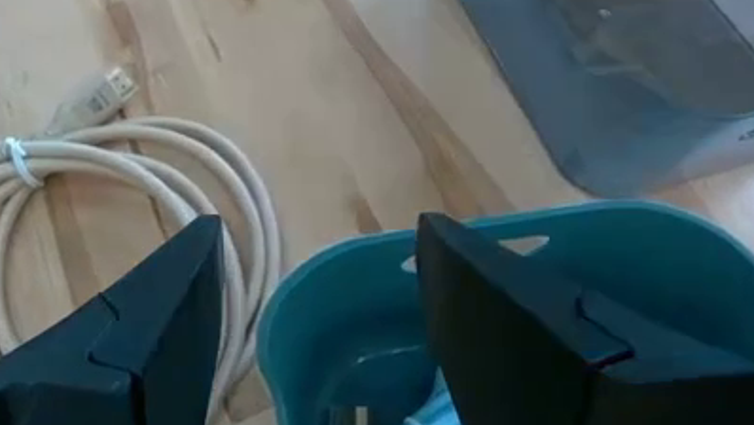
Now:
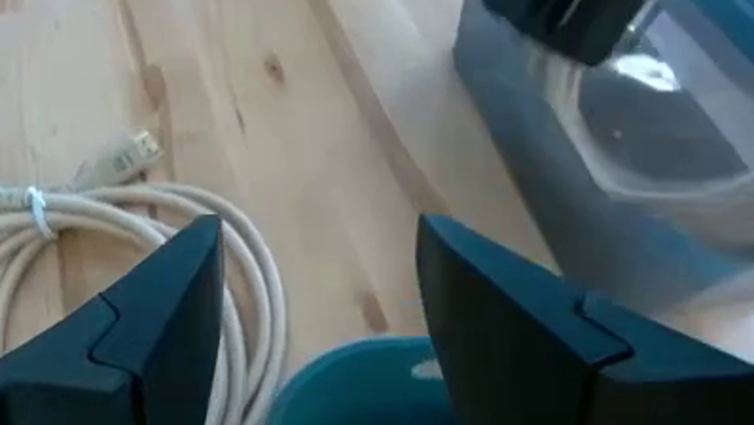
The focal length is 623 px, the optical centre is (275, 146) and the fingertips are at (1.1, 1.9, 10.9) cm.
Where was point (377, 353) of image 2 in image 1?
[364, 250]
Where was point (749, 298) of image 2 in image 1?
[748, 162]
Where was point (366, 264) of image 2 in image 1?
[356, 172]
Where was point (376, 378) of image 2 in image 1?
[370, 274]
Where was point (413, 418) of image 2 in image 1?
[411, 311]
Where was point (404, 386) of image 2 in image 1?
[397, 280]
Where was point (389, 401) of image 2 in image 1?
[385, 297]
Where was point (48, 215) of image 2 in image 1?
[30, 163]
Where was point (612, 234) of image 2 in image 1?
[601, 108]
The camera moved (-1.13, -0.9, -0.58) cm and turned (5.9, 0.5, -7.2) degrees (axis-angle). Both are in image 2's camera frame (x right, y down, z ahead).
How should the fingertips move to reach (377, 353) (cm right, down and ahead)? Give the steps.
In image 1: (364, 250)
Lens distortion: small
Corrected for the turn = (364, 250) rotated by (-5.9, -0.5, 7.2) degrees = (342, 327)
Parallax in x = 342 - 377 = -35 px
Pixels from centre = 342 - 275 = 67 px
Depth = (focal length * move right - pixels from centre * move ahead) / parallax = (623 * (-1.13) - 67 * (-0.58)) / (-35) = (-703.99 - (-38.86)) / (-35) = -665.13 / (-35) = 19.0 cm
Right of the camera = (x - centre x) * depth / focal length = (377 - 275) * 19.0 / 623 = 3.1 cm
Down from the camera = (y - centre y) * depth / focal length = (353 - 146) * 19.0 / 623 = 6.3 cm
From the fingertips = (right, down, depth) - fingertips = (3.1, 6.3, 19.0) - (1.1, 1.9, 10.9) = (2.0, 4.4, 8.1) cm
Between the fingers? no
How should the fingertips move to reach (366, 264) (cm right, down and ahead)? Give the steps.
In image 1: (356, 172)
Lens distortion: small
Corrected for the turn = (356, 172) rotated by (-5.9, -0.5, 7.2) degrees = (343, 246)
Parallax in x = 343 - 366 = -23 px
Pixels from centre = 343 - 275 = 68 px
Depth = (focal length * move right - pixels from centre * move ahead) / parallax = (623 * (-1.13) - 68 * (-0.58)) / (-23) = (-703.99 - (-39.44)) / (-23) = -664.55 / (-23) = 28.9 cm
Right of the camera = (x - centre x) * depth / focal length = (366 - 275) * 28.9 / 623 = 4.2 cm
Down from the camera = (y - centre y) * depth / focal length = (264 - 146) * 28.9 / 623 = 5.5 cm
From the fingertips = (right, down, depth) - fingertips = (4.2, 5.5, 28.9) - (1.1, 1.9, 10.9) = (3.1, 3.6, 18.0) cm
Between the fingers? no
